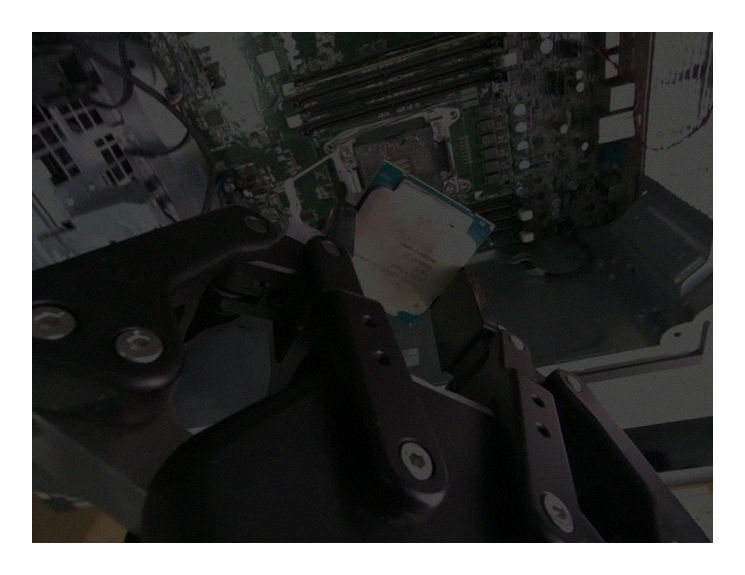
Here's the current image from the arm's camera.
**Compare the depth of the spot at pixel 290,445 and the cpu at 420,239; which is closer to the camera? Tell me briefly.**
I'd say the spot at pixel 290,445.

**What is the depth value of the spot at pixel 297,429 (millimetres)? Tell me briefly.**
It's roughly 68 millimetres from the lens.

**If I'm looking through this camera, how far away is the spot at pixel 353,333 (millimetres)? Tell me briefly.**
The depth is 84 millimetres.

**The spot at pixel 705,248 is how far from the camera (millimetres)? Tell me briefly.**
The depth is 221 millimetres.

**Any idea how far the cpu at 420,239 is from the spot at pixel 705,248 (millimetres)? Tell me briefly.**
My estimate is 174 millimetres.

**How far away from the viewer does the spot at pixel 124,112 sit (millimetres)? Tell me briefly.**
Its depth is about 321 millimetres.

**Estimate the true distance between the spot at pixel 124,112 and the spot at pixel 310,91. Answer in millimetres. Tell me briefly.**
approx 150 millimetres

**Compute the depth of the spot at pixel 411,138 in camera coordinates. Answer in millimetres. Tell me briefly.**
Looks like 312 millimetres.

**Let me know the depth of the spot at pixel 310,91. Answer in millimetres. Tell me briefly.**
About 292 millimetres from the camera.

